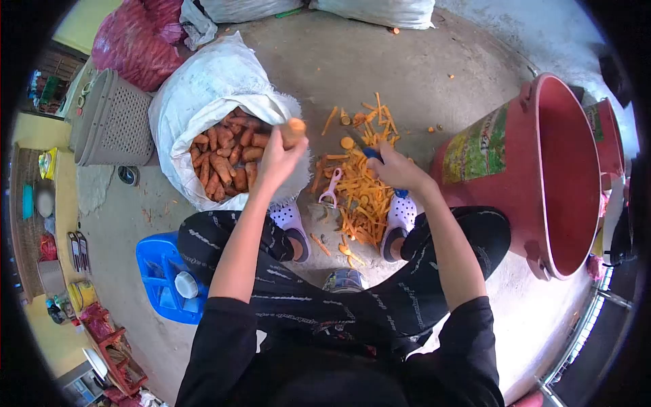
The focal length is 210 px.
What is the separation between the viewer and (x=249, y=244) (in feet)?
1.008

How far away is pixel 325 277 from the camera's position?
0.752 m

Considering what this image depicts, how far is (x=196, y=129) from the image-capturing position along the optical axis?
1.668ft

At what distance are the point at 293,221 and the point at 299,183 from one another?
0.412 feet

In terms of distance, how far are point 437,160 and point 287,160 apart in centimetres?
57.6

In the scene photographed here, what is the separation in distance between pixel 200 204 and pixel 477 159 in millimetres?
794

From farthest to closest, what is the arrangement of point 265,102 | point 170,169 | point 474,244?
point 170,169
point 265,102
point 474,244

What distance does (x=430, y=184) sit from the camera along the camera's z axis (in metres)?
0.304

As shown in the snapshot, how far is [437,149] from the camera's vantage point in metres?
0.687

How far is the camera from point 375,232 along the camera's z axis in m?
0.720

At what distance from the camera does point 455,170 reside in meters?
0.484

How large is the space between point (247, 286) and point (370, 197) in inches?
20.47

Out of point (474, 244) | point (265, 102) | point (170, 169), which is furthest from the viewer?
point (170, 169)

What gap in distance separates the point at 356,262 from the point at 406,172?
0.490 meters

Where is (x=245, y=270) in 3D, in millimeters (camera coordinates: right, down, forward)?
(-126, 103, 295)

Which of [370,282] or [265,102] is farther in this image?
[370,282]

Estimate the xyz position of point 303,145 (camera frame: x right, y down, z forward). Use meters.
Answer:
(-0.043, -0.109, 0.374)

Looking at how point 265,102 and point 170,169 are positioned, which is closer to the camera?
point 265,102

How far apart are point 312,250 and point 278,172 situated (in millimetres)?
457

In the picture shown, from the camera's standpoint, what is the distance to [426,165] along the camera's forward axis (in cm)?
70.0

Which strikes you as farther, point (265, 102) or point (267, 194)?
point (265, 102)

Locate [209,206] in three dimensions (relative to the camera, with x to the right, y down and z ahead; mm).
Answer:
(-389, 6, 616)

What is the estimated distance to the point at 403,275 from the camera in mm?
446
